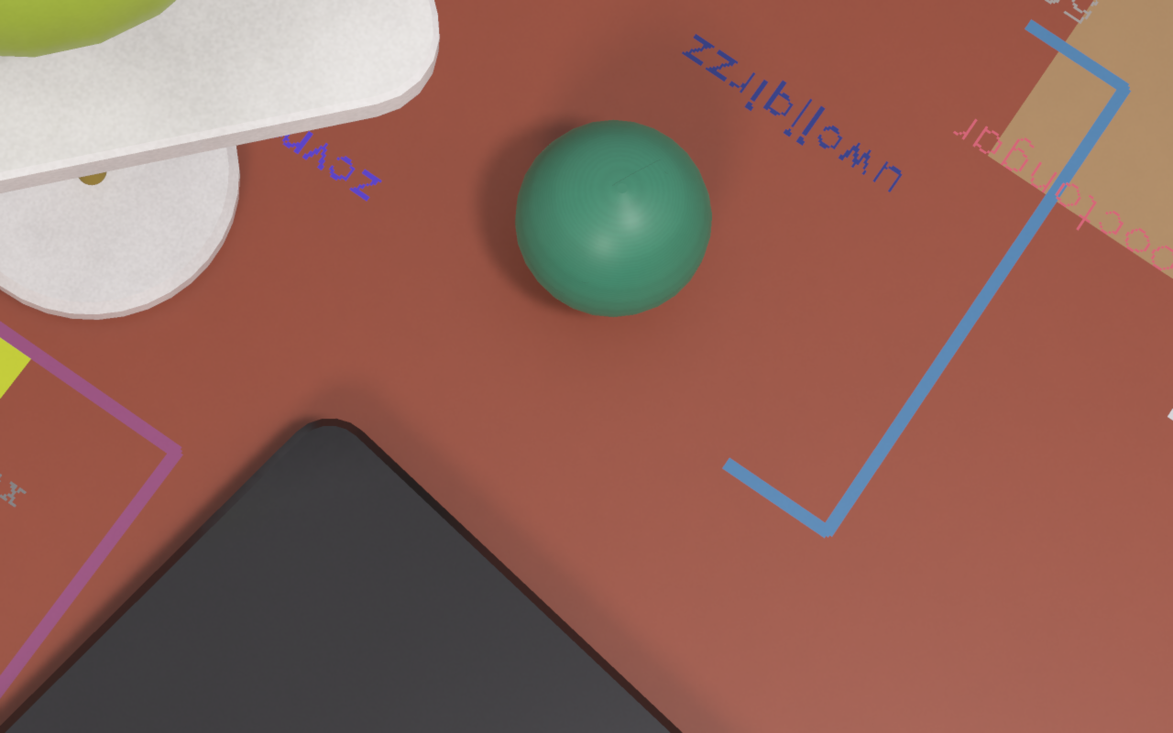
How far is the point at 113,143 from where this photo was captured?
43.3 centimetres

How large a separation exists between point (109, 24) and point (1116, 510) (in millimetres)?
260

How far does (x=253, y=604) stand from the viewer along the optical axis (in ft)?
1.777

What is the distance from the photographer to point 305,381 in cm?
56.6

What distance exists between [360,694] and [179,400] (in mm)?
73

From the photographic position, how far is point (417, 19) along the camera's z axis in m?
0.442

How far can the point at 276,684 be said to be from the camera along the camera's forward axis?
53.8 centimetres

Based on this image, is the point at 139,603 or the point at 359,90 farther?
the point at 139,603

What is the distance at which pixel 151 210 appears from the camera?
56.4cm

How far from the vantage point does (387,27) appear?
44.1 centimetres

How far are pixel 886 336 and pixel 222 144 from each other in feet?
0.610

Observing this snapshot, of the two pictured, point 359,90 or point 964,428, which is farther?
point 964,428

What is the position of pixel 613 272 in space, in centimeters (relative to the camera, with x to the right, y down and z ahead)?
(0.5, -1.8, 54.2)

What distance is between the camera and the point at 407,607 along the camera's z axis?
1.784 feet

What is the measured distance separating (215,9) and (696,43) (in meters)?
0.173

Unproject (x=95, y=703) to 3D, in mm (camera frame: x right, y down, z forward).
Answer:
(-95, 65, 535)

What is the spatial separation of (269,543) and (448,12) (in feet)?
0.405

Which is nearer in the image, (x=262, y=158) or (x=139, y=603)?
(x=139, y=603)

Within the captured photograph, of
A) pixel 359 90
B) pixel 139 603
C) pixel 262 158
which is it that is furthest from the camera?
pixel 262 158

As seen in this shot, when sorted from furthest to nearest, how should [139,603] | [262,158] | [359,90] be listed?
[262,158]
[139,603]
[359,90]

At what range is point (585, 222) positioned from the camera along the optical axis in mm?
540

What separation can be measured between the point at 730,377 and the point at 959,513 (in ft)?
0.180

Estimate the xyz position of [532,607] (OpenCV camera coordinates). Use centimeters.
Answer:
(-1.1, 4.8, 54.6)
